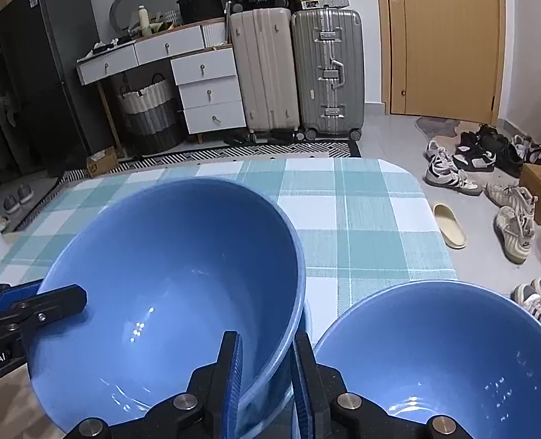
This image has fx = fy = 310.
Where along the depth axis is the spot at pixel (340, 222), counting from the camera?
0.40 m
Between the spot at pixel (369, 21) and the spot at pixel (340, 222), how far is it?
2.16 m
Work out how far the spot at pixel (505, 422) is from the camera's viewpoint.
0.14 m
